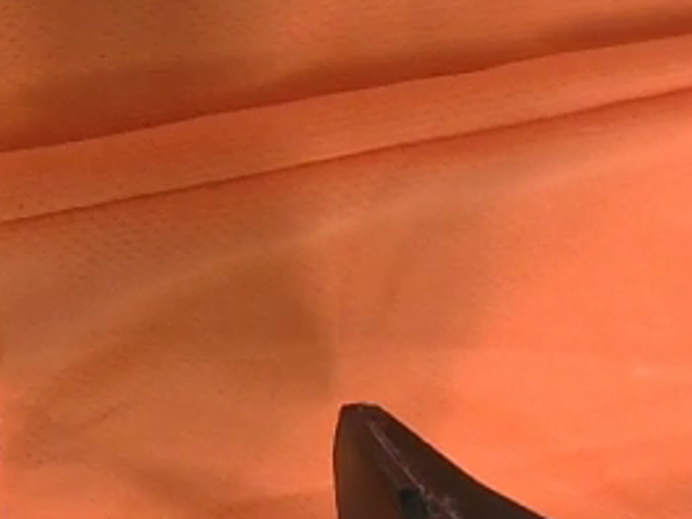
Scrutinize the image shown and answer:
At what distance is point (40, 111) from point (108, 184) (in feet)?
0.04

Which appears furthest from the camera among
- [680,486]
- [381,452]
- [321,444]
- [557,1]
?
[680,486]

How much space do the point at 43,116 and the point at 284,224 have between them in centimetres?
3.6

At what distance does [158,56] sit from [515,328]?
0.07m

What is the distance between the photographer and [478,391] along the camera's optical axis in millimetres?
166

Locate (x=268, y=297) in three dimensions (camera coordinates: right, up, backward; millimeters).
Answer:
(-11, -6, -149)

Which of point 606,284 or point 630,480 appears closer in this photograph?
point 606,284

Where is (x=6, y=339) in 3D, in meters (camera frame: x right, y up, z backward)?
(-0.048, -0.011, -0.142)

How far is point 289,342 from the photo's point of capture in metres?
0.15

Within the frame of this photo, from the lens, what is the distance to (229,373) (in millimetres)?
154

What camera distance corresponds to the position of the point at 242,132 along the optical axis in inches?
5.45

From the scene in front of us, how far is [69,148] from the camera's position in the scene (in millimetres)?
133

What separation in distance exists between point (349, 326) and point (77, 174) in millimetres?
47

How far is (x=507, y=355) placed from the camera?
6.44 inches

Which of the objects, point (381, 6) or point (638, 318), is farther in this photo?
point (638, 318)

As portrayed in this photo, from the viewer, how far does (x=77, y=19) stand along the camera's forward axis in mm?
130

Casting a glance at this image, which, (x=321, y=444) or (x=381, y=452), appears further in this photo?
(x=321, y=444)

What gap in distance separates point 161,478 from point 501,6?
86 millimetres

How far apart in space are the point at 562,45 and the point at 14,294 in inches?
3.23

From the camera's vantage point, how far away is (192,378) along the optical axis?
0.503ft

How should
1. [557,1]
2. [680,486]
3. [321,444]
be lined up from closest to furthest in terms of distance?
[557,1] → [321,444] → [680,486]

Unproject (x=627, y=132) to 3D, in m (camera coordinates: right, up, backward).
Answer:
(0.038, 0.017, -0.150)

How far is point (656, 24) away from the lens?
0.484ft
